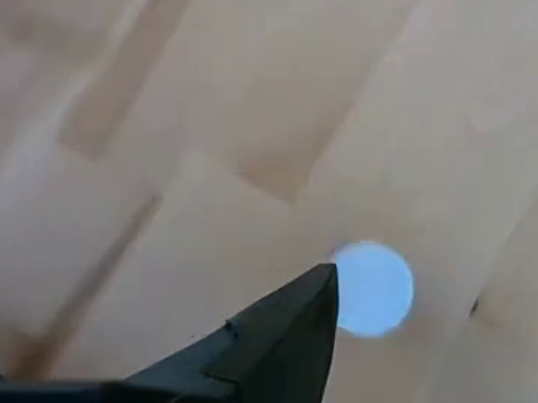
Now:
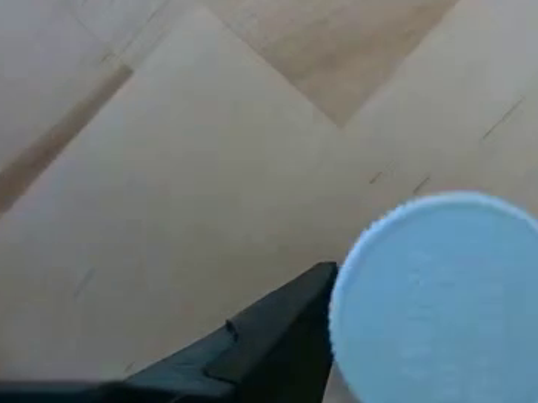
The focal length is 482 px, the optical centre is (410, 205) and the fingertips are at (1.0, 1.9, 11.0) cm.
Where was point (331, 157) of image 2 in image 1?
[289, 222]
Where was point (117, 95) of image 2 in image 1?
[156, 215]
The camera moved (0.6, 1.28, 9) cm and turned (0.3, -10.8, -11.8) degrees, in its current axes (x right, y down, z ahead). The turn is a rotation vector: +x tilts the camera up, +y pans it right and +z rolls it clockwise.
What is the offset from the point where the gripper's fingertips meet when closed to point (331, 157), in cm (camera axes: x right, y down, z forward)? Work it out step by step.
In image 1: (289, 222)
Lens distortion: small
Without the rotation = (289, 222) rotated by (-0.3, 10.8, 11.8) degrees = (381, 209)
Disparity in y = 209 - 157 = 52 px
Pixels from centre = 209 - 205 = 4 px
Depth = (focal length * move down - pixels from centre * move ahead) / disparity = (482 * 1.28 - 4 * 9) / 52 = (616.96 - 36) / 52 = 580.96 / 52 = 11.2 cm
Right of the camera = (x - centre x) * depth / focal length = (331 - 410) * 11.2 / 482 = -1.8 cm
Down from the camera = (y - centre y) * depth / focal length = (157 - 205) * 11.2 / 482 = -1.1 cm
From the fingertips = (right, down, depth) - fingertips = (-1.8, -1.1, 11.2) - (1.0, 1.9, 11.0) = (-2.8, -3.0, 0.2) cm
Between the fingers? no
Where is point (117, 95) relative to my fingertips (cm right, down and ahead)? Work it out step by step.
In image 1: (156, 215)
Lens distortion: small
Without the rotation = (156, 215) rotated by (-0.3, 10.8, 11.8) degrees = (265, 177)
Disparity in x = 265 - 117 = 148 px
Pixels from centre = 265 - 410 = -145 px
Depth = (focal length * move right - pixels from centre * move ahead) / disparity = (482 * 0.6 - (-145) * 9) / 148 = (289.2 - (-1305)) / 148 = 1594.2 / 148 = 10.8 cm
Right of the camera = (x - centre x) * depth / focal length = (117 - 410) * 10.8 / 482 = -6.6 cm
Down from the camera = (y - centre y) * depth / focal length = (95 - 205) * 10.8 / 482 = -2.5 cm
From the fingertips = (right, down, depth) - fingertips = (-6.6, -2.5, 10.8) - (1.0, 1.9, 11.0) = (-7.6, -4.4, -0.2) cm
Between the fingers? no
